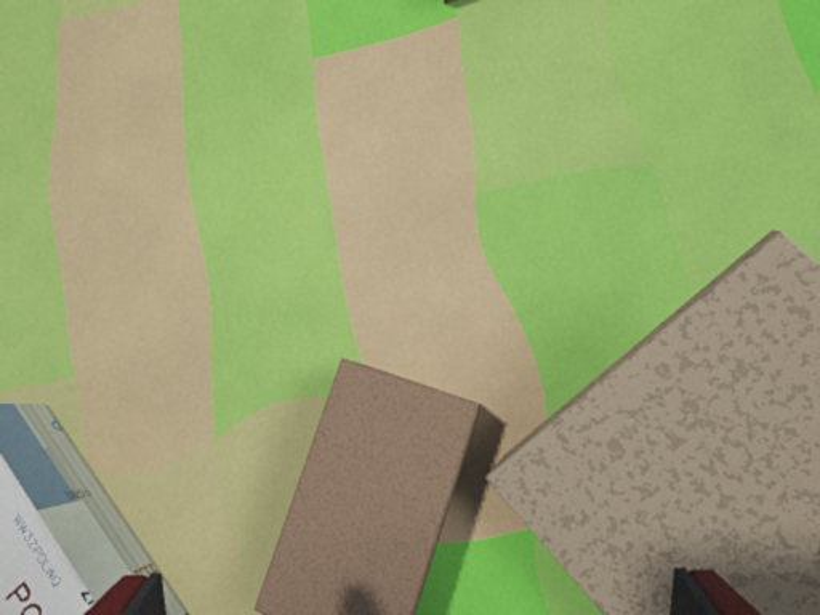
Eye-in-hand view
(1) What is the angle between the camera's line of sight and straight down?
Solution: ~13 degrees.
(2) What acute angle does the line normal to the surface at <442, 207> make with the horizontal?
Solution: ~90 degrees.
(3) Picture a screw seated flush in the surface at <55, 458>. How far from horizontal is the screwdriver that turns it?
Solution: ~0 degrees.
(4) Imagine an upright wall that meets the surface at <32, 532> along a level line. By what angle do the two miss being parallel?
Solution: ~89 degrees.
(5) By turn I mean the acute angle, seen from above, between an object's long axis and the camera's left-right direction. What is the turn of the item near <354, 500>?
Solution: ~71 degrees.
